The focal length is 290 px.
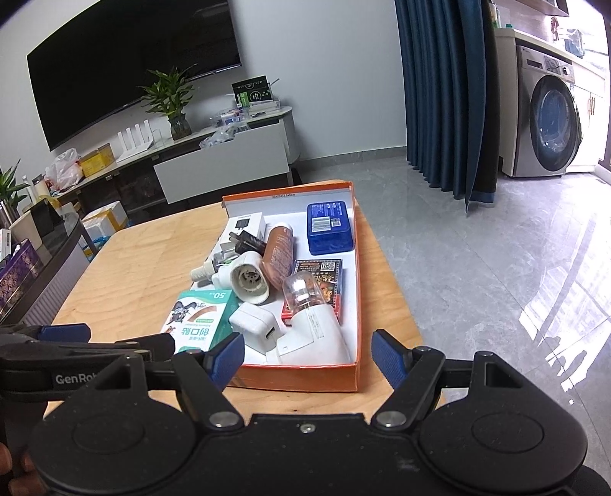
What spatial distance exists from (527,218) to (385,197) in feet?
2.33

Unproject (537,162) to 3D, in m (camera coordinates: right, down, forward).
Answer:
(1.386, -0.546, 1.238)

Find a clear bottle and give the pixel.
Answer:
[310, 317]

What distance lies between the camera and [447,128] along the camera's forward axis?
109.5cm

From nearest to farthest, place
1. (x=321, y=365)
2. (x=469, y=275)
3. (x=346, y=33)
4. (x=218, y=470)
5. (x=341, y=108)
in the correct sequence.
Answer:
(x=218, y=470), (x=321, y=365), (x=469, y=275), (x=346, y=33), (x=341, y=108)

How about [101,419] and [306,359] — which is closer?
[101,419]

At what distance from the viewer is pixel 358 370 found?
0.20 metres

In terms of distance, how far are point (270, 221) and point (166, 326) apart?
0.26m

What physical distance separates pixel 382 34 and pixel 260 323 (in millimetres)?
1701

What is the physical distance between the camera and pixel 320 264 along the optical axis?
0.33 meters

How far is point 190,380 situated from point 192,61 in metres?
1.65

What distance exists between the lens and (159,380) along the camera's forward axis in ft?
0.25

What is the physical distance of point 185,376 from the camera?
2.84 inches

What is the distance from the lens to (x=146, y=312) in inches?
13.59

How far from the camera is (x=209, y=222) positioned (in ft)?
1.74

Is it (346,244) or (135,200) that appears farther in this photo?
(135,200)

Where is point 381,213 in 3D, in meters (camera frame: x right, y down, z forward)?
(0.332, -0.153, 1.210)

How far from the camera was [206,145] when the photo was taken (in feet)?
3.82
